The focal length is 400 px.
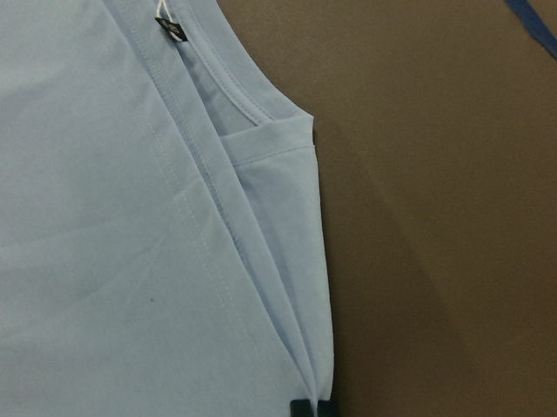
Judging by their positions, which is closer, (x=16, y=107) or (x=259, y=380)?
(x=259, y=380)

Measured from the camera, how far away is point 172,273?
0.21 meters

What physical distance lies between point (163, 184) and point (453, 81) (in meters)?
0.17

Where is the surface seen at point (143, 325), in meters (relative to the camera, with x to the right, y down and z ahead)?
(-0.071, 0.061, 0.208)

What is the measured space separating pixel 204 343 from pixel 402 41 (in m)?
0.19

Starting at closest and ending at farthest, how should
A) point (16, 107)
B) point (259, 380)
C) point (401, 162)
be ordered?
point (259, 380) → point (401, 162) → point (16, 107)

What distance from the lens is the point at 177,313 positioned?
0.21m

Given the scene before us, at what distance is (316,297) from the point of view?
7.74 inches

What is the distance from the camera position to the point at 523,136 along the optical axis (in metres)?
0.20

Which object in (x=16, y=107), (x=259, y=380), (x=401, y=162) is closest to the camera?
(x=259, y=380)

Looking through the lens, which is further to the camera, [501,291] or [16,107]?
[16,107]

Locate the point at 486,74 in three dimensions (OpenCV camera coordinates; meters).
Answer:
(0.109, -0.070, 0.212)

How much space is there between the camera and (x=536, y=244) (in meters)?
0.20

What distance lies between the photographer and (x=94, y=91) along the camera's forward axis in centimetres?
23.4

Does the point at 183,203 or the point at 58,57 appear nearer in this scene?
the point at 183,203

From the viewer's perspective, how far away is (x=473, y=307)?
0.20 m

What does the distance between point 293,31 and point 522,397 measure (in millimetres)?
220

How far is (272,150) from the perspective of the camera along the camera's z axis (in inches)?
8.52

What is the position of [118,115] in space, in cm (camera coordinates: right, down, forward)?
(-9.2, -5.3, 23.0)

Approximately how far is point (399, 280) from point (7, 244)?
8.42 inches

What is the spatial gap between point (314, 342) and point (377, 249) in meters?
0.06

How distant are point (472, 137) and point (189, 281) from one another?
164 millimetres

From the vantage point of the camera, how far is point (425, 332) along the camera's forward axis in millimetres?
195
